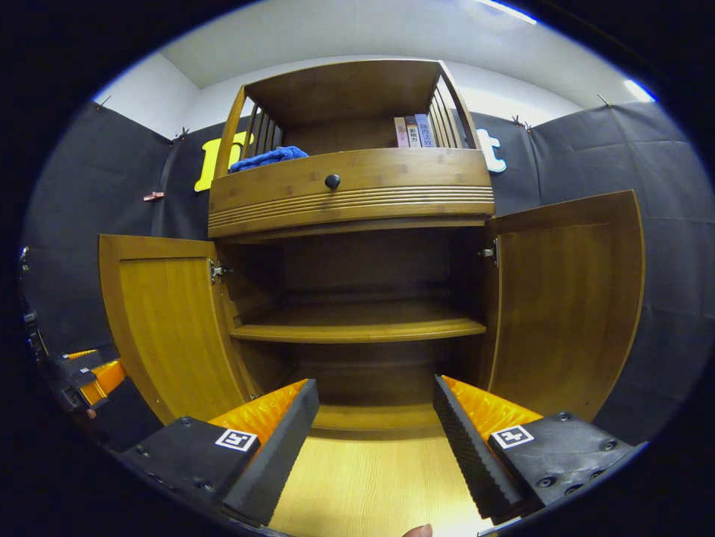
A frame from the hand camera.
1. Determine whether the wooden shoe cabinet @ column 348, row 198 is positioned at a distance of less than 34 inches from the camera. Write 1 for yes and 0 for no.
1
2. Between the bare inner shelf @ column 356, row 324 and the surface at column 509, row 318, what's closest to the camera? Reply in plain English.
Should be the surface at column 509, row 318.
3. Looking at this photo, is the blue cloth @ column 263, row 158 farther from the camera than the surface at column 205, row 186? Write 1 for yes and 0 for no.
0
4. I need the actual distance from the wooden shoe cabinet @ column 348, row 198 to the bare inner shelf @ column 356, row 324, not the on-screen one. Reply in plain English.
Straight line: 11.5 inches.
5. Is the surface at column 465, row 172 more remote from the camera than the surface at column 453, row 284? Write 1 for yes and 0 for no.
0
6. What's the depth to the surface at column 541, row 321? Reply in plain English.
9.5 inches from the camera.
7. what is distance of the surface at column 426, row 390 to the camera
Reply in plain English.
23.6 inches from the camera.
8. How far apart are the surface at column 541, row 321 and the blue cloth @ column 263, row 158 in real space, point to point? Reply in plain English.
23.7 inches or so.
